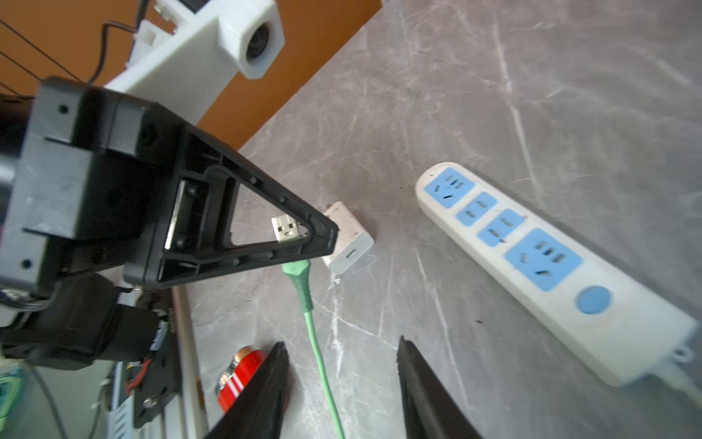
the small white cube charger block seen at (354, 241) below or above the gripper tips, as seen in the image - Above.
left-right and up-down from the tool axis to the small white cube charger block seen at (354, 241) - Right 1.0 centimetres / down 4.9 centimetres.
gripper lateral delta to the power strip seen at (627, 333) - Right 16.1 centimetres.
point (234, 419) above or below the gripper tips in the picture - Below.
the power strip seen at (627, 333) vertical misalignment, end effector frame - Down 3.1 centimetres.
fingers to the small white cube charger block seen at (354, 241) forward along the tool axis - 15.3 centimetres.
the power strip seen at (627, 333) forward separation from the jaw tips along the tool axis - 3.6 centimetres.
